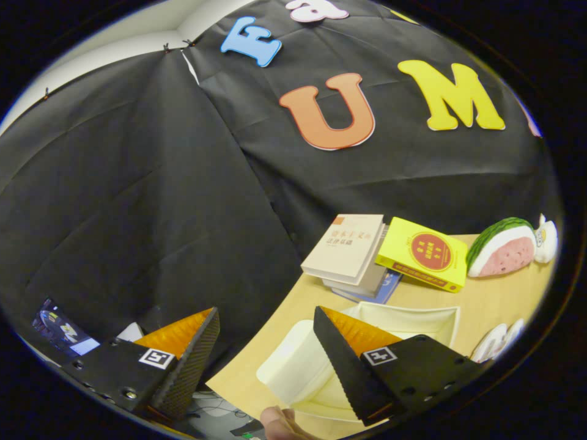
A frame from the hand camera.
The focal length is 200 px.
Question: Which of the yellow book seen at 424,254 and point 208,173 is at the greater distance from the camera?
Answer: point 208,173

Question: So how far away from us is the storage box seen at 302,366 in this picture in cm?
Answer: 30.9 cm

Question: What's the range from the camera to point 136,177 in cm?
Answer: 55.5 cm

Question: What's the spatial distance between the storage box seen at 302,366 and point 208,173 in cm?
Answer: 82.8 cm

